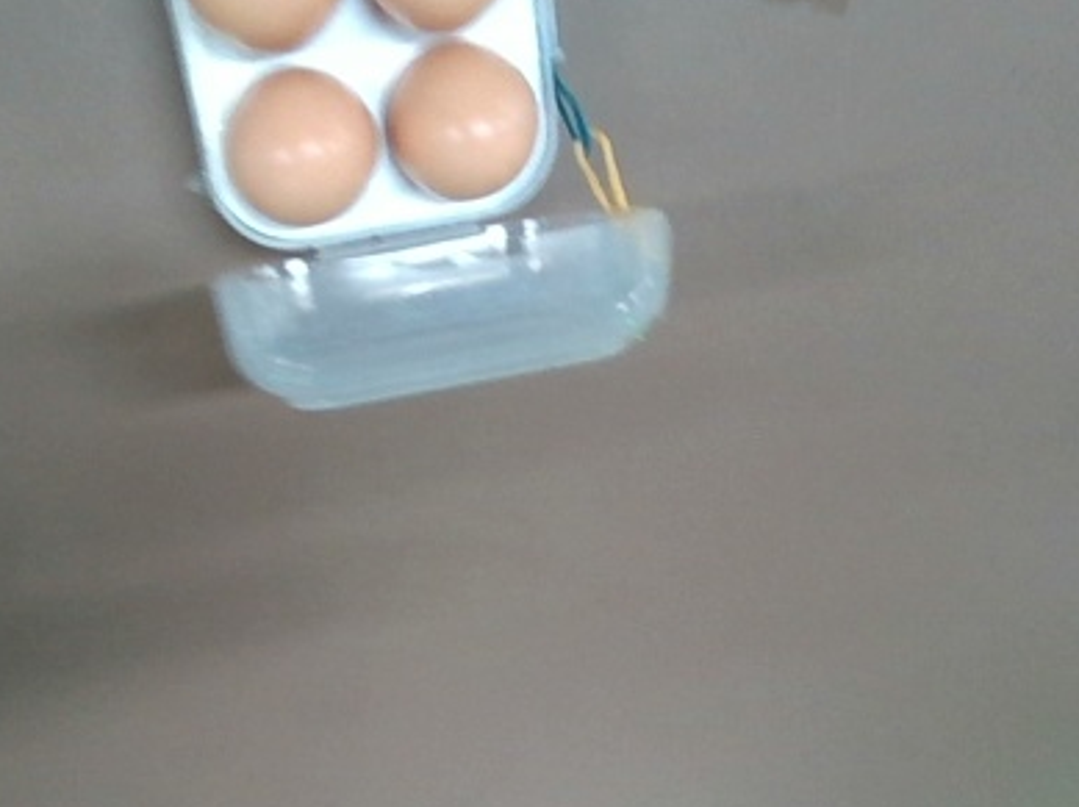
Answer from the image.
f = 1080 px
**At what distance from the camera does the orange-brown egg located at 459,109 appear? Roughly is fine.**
Around 0.29 m.

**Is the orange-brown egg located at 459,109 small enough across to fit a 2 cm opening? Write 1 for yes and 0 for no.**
0

